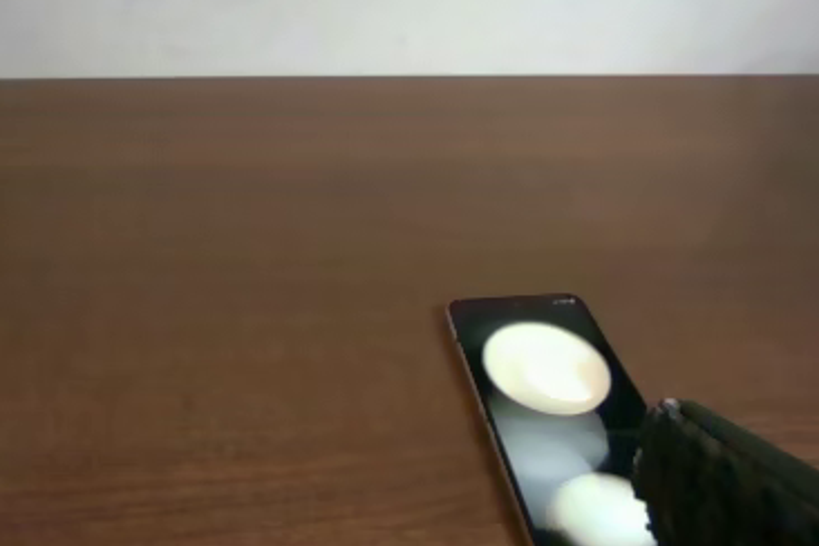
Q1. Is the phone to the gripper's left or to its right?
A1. right

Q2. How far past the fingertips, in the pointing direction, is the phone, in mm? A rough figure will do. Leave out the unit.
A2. 166

